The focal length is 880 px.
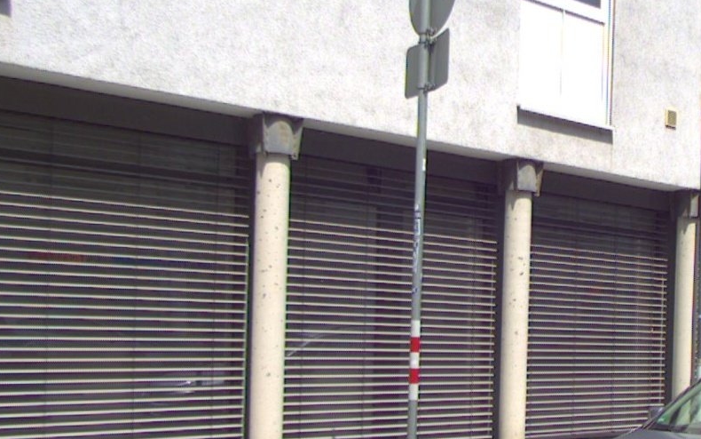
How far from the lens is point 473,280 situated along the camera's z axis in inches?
323

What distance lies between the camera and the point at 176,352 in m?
6.95

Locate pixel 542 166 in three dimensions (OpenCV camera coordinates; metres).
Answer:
(1.88, -0.51, 8.56)

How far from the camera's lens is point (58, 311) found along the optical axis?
6476 mm

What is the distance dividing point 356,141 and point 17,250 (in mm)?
2696

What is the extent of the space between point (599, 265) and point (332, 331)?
328 cm

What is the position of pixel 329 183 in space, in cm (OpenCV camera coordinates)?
(-15, -28, 752)

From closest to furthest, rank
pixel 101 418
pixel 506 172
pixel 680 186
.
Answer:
pixel 101 418
pixel 506 172
pixel 680 186

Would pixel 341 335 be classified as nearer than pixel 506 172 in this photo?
Yes

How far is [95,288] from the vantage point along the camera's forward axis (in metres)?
6.65

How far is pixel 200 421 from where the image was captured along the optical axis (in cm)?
687

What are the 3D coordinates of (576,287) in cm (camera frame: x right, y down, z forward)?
(232, 66, 883)

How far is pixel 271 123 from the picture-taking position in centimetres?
693

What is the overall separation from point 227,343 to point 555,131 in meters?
3.58

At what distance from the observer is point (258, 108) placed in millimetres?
6987

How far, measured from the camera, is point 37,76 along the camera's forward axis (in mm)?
6435

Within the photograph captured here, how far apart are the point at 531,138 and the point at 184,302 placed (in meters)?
3.42

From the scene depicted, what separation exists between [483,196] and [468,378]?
1.67 meters

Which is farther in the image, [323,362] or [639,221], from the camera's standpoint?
[639,221]

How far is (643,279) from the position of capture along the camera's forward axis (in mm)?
9303

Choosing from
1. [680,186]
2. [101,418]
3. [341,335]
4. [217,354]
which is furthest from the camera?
[680,186]

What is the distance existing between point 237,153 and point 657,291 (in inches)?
197

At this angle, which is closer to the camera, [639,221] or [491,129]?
[491,129]
